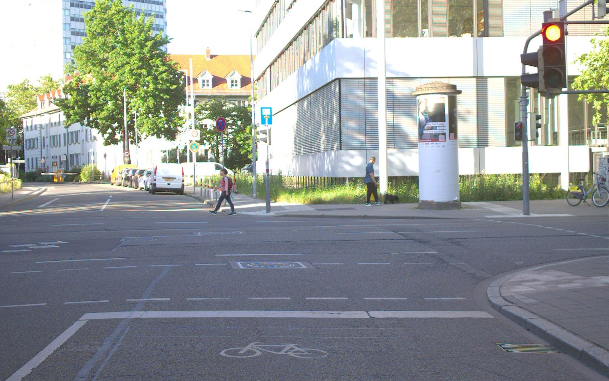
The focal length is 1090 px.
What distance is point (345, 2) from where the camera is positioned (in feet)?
157

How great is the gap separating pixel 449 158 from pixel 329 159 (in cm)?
1711

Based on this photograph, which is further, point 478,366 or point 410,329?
point 410,329

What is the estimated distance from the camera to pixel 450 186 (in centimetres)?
3612

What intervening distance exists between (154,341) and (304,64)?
5531 centimetres

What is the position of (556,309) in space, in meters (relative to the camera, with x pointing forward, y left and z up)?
(11.56, -2.70, -1.30)

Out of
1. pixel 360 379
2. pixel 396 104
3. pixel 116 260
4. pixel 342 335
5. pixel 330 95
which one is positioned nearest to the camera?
pixel 360 379

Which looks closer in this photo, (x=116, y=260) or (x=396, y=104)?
(x=116, y=260)

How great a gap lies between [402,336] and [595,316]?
2.06 m

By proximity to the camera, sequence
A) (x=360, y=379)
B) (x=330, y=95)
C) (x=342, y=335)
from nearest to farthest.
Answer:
1. (x=360, y=379)
2. (x=342, y=335)
3. (x=330, y=95)

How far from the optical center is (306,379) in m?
8.07

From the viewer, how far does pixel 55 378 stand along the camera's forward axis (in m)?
8.06

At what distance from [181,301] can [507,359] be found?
468cm

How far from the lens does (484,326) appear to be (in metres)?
10.9

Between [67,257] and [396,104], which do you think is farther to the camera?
[396,104]

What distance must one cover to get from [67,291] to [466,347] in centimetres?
619

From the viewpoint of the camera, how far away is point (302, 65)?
6664 centimetres

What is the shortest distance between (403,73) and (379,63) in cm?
114

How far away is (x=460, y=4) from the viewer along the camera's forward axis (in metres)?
53.0

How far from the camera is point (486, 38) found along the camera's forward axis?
47.5m

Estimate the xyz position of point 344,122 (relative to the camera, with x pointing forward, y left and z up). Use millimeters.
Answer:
(48456, -1892, 2842)

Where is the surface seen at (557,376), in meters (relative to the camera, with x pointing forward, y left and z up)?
(8.38, -1.97, -1.45)

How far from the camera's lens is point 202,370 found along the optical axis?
8.31m
